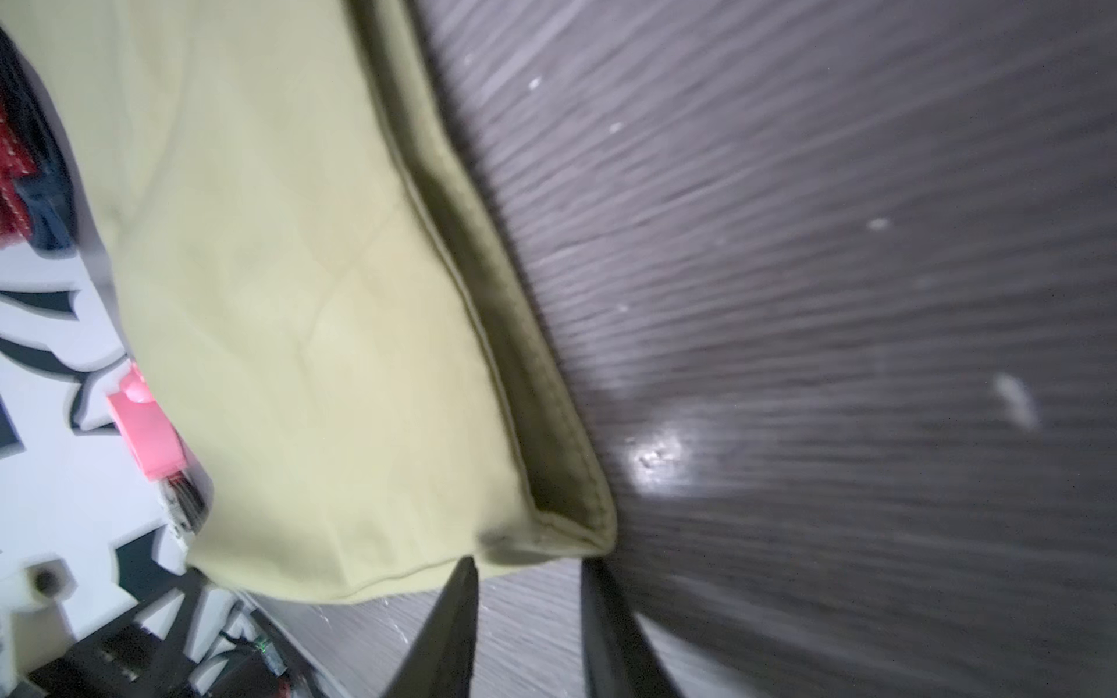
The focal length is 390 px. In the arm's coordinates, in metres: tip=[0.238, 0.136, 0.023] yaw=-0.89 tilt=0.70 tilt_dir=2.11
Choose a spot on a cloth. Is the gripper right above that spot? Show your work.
Cloth: pixel (335, 338)
Going straight down, the gripper lands at: (536, 569)
Offset right in the picture ≈ -0.058 m
Offset up in the picture ≈ 0.047 m
Picture right, in the arm's axes = (cos(yaw), sin(yaw)) = (cos(-0.89), sin(-0.89)) = (0.629, -0.777)
Picture up, in the arm's axes = (-sin(yaw), cos(yaw)) = (0.777, 0.629)
Move = offset right * picture right + offset up * picture up = -0.058 * (0.629, -0.777) + 0.047 * (0.777, 0.629) = (0.000, 0.075) m
Goal = tip + move = (0.238, 0.136) + (0.000, 0.075) = (0.238, 0.211) m
Length of the move = sqrt(0.000^2 + 0.075^2) = 0.075 m
Lined up (within 0.02 m)? 0.075 >= 0.02, so no
